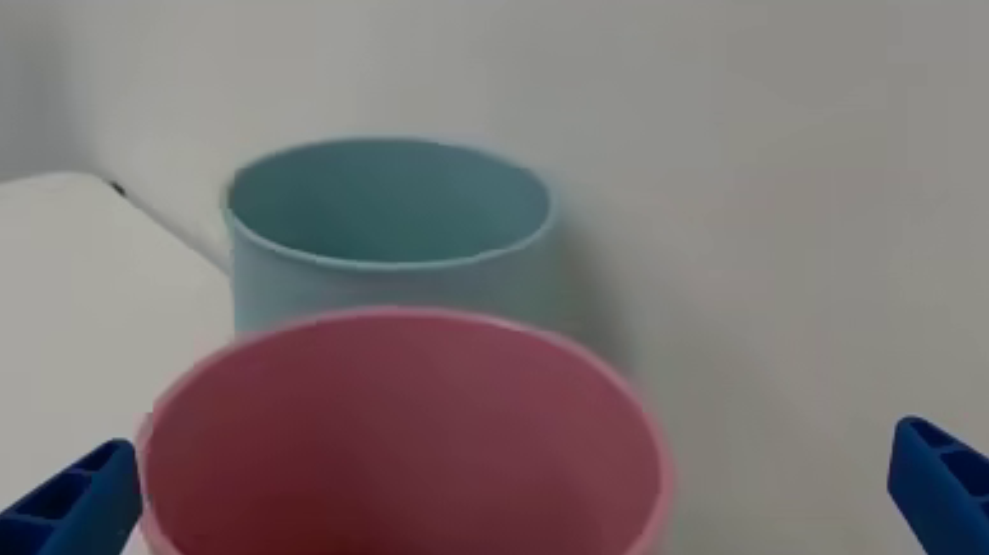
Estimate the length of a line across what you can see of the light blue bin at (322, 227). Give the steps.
True size ≈ 15.0 cm
Edge pixels: (233, 236), (559, 233)
Apparent size = √((559 - 233)² + (236 - 233)²) = 326 px
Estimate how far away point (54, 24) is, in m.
1.02
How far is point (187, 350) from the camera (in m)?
0.75
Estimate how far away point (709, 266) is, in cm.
49.1
